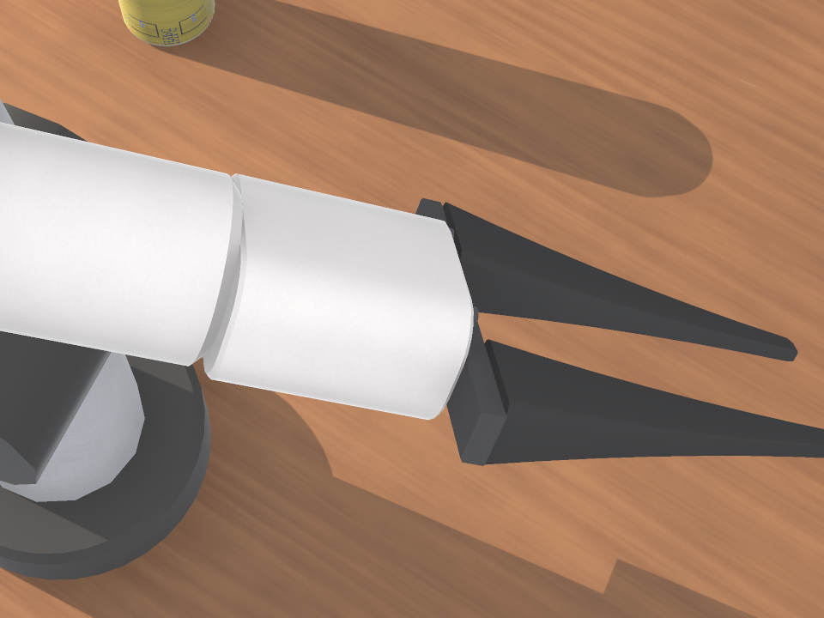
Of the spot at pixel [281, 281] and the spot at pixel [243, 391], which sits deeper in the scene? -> the spot at pixel [243, 391]
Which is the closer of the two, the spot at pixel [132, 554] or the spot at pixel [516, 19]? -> the spot at pixel [132, 554]
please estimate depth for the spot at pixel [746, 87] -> approximately 0.883 m
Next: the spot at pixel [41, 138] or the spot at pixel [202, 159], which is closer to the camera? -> the spot at pixel [41, 138]
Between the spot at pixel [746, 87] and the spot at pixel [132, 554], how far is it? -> approximately 0.424 m
